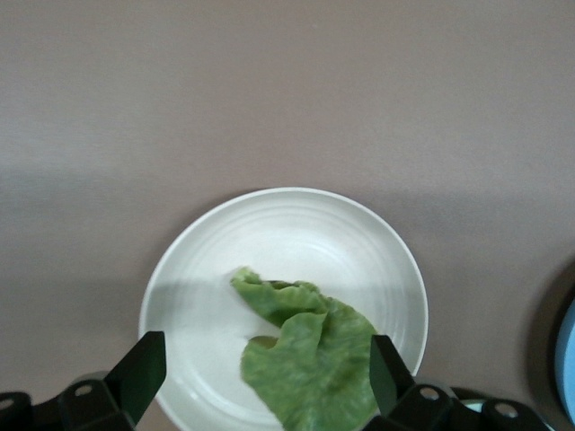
[request] what's the real distance the spot at 384,129 to the plate @ 207,269
Report lengths in inches.
[reply] 6.5 inches.
[request] What is the distance between the spot at 473,84 and the lettuce @ 305,355, measured point to point in inches?
[reply] 9.4 inches.
[request] Estimate the camera's range to the plate @ 207,269. Report lengths in inches.
[reply] 9.6 inches.
[request] What's the range from the camera to the spot at 384,129 in inches?
[reply] 10.2 inches.
